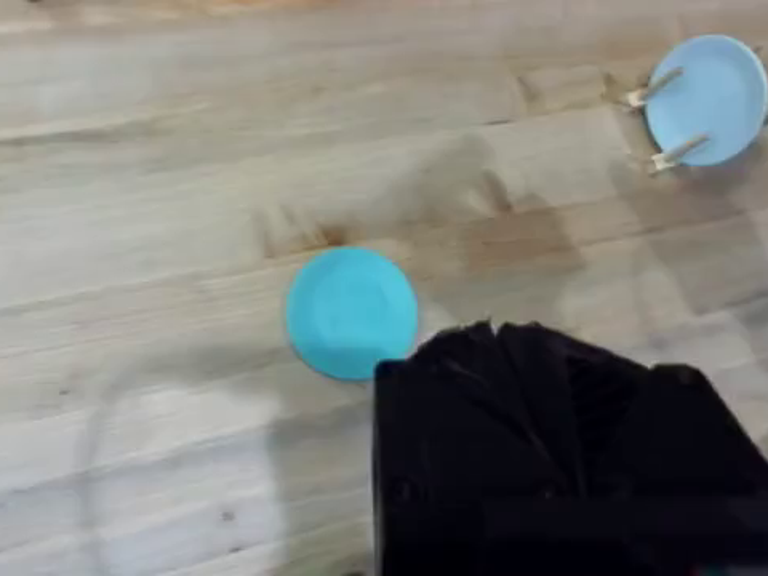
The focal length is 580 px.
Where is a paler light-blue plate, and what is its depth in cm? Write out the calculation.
Location: (709, 98)
Endpoints: (676, 46), (728, 159)
Size in the image = √((728 − 676)² + (159 − 46)²) = 124 px
Physical size ≈ 11.5 cm
Depth = focal length × physical size ÷ size in the image = 580 × 11.5 ÷ 124 = 53.8 cm
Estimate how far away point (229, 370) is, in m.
0.48
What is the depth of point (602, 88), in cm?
59.3
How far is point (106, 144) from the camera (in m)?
0.49
